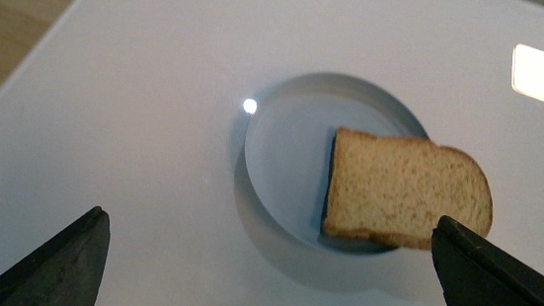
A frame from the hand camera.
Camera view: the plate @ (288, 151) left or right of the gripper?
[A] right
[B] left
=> A
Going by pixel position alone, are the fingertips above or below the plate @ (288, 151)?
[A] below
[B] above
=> A
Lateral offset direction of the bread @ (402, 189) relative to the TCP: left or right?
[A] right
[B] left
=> A
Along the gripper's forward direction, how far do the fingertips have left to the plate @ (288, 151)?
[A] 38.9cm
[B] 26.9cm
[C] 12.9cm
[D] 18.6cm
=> B
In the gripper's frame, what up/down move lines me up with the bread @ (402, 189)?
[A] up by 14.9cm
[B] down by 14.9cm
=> B
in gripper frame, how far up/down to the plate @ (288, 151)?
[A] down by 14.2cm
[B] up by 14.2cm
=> A
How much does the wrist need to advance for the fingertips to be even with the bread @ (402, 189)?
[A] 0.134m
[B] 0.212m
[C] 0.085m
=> B
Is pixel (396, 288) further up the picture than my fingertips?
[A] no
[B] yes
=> A
